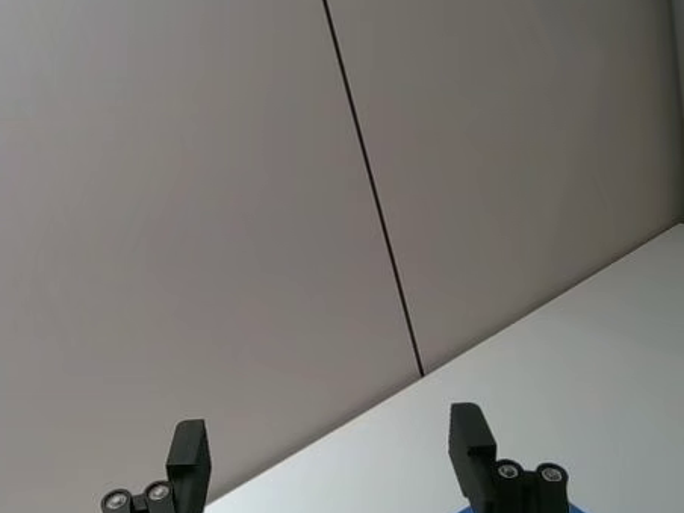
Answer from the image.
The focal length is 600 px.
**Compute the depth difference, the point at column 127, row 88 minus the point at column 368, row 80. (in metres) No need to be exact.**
-0.10 m

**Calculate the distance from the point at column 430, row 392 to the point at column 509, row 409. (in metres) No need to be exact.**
0.08 m

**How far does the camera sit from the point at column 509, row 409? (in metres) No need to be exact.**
0.53 m

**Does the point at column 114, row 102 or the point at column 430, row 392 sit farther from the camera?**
The point at column 430, row 392

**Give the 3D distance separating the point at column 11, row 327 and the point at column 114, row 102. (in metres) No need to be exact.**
0.18 m

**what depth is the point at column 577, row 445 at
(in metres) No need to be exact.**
0.48 m

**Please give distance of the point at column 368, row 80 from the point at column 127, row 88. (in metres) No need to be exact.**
0.21 m

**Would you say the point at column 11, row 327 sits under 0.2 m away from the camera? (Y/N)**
N

